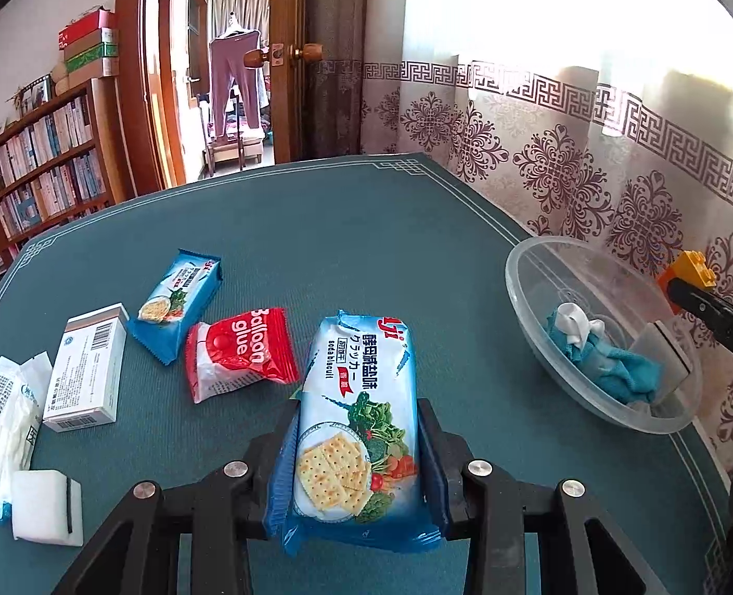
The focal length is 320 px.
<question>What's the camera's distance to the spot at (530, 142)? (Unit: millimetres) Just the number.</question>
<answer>401</answer>
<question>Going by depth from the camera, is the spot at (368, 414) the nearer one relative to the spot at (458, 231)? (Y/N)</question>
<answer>Y</answer>
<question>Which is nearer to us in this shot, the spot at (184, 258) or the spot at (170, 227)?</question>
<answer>spot at (184, 258)</answer>
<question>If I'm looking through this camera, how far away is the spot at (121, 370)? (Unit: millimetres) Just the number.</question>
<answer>183</answer>
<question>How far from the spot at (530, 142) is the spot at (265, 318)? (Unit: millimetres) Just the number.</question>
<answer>451</answer>
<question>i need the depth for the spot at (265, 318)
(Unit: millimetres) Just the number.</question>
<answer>198</answer>
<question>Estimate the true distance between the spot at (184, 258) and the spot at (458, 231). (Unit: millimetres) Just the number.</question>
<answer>282</answer>
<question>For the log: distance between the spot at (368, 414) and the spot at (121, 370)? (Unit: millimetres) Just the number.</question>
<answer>201</answer>
